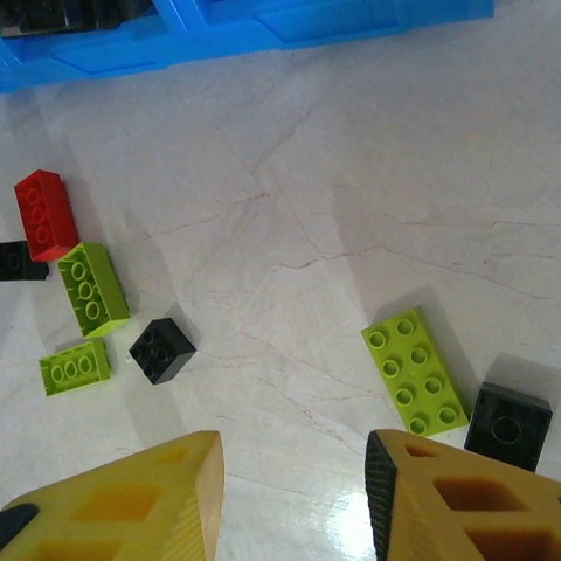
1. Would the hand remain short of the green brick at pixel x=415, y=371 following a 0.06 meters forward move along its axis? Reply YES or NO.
YES
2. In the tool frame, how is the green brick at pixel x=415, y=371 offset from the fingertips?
right by 2.5 inches, down by 2.9 inches and forward by 4.9 inches
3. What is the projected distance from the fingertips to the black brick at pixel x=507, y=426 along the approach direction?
3.8 inches
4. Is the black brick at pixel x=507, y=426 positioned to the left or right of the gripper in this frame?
right
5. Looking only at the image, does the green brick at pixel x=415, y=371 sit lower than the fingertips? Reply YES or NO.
NO
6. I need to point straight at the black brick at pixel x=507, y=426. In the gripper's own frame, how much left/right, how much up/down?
right by 4.0 inches and down by 3.3 inches
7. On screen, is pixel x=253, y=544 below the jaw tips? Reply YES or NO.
YES
